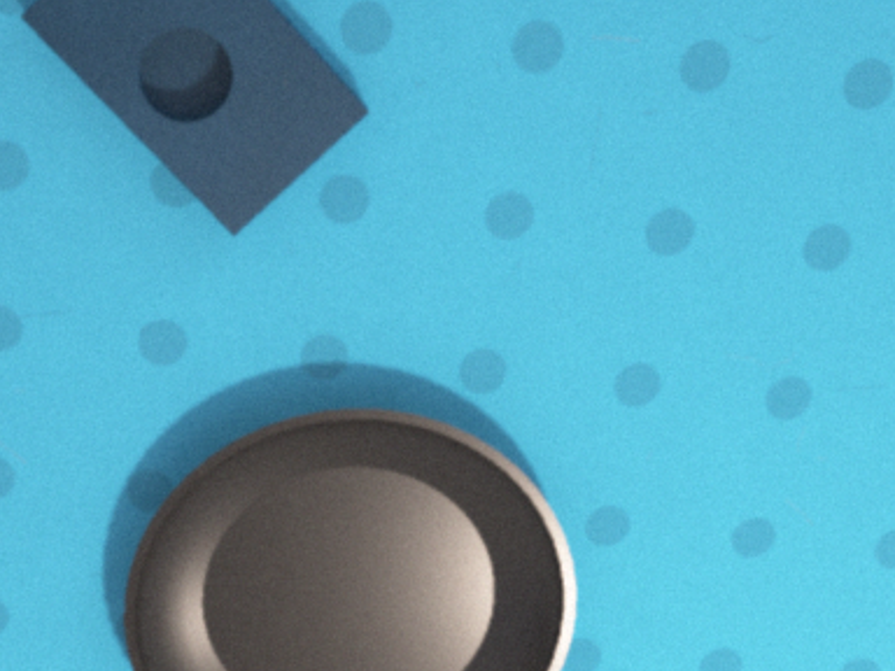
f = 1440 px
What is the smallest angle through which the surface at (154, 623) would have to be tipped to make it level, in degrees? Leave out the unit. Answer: 29
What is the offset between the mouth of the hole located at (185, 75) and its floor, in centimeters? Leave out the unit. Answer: 0.8
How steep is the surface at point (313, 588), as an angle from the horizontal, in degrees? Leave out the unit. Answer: 0
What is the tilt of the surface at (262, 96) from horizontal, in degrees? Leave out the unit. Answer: 0
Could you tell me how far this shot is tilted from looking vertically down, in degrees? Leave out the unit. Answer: 21
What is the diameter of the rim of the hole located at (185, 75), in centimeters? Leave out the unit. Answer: 2.3
